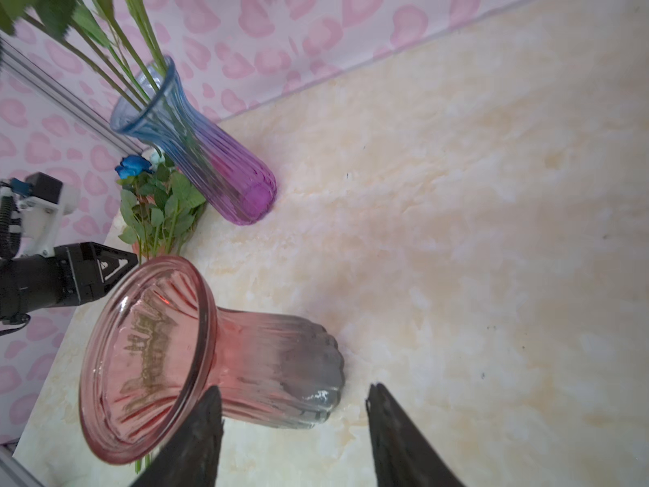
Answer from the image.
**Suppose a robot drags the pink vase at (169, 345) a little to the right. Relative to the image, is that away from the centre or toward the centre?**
Toward the centre.

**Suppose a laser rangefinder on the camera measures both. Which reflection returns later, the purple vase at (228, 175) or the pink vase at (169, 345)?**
The purple vase.

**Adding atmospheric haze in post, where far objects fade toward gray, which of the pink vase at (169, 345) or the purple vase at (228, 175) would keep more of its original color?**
The pink vase.

